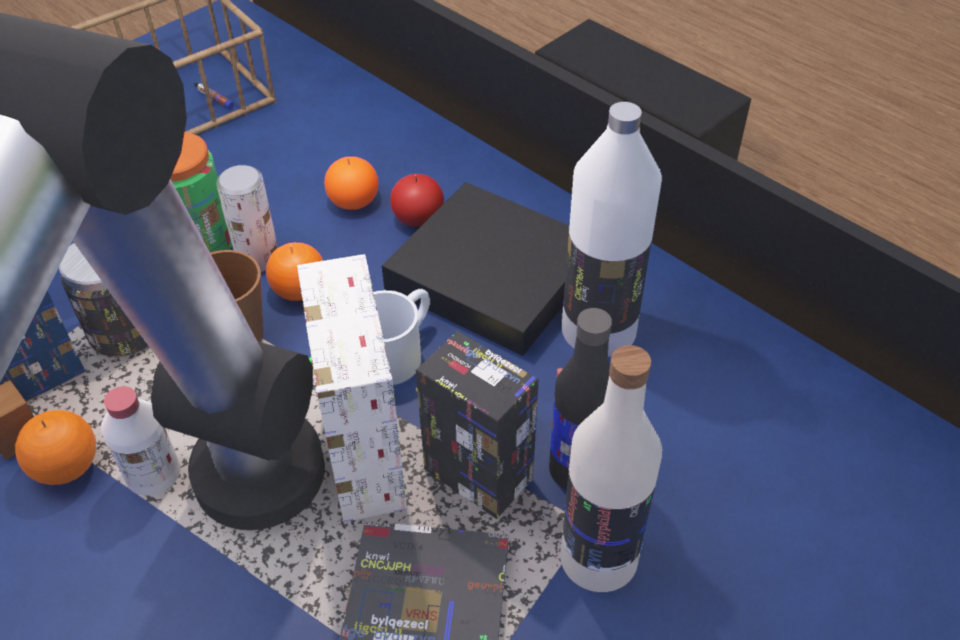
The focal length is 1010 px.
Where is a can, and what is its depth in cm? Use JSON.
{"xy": [247, 213], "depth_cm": 117.7}
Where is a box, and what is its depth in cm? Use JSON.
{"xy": [477, 422], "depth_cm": 91.8}
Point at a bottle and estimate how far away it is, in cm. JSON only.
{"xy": [138, 443], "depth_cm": 97.5}
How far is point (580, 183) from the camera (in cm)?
100.2
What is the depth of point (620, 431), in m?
0.80
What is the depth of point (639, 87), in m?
2.15
